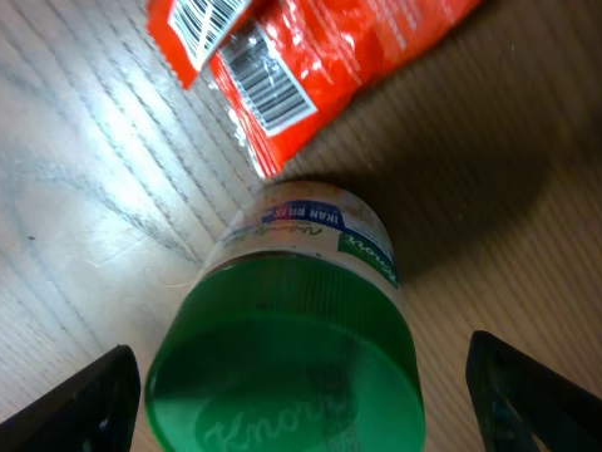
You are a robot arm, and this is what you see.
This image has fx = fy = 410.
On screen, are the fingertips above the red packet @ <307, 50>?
No.

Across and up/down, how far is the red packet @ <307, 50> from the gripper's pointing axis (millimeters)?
Go 4 millimeters to the right and 68 millimeters up.

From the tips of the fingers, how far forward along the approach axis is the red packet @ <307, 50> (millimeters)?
Still 45 millimeters.

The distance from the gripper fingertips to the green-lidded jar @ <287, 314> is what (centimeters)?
Estimated at 1.9 centimeters.

